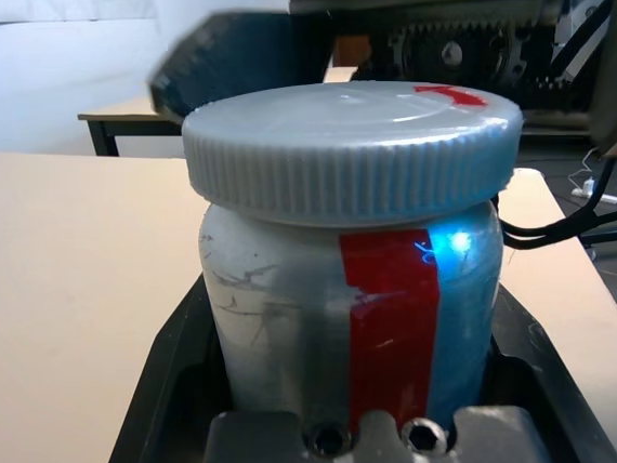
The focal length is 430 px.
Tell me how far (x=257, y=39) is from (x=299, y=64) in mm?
20

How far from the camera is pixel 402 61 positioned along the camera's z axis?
0.146m

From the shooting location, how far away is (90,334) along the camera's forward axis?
0.293 m

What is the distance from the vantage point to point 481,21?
0.127 m

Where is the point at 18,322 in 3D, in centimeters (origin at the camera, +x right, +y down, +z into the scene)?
(-20.8, 6.6, 30.4)

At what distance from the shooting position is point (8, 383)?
0.251m

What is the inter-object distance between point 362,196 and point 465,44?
0.102 m

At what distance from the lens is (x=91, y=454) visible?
0.209 meters

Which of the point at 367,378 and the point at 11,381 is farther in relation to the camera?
the point at 11,381

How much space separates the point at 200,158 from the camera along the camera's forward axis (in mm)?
67

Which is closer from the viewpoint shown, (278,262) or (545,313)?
(278,262)

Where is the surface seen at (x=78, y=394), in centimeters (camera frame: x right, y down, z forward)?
(-13.3, 9.5, 24.4)

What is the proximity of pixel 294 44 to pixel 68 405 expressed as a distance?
0.746ft

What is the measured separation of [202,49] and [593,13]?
0.111 metres

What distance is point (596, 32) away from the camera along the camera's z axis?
0.124 meters

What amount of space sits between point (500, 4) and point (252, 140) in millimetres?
102

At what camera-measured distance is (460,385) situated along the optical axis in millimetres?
76

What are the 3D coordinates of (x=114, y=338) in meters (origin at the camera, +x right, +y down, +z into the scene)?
(-0.133, 0.073, 0.290)

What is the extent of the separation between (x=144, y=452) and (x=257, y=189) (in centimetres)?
4.3

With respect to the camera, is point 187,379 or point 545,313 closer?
point 187,379

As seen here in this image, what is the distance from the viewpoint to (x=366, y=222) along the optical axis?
0.196 feet
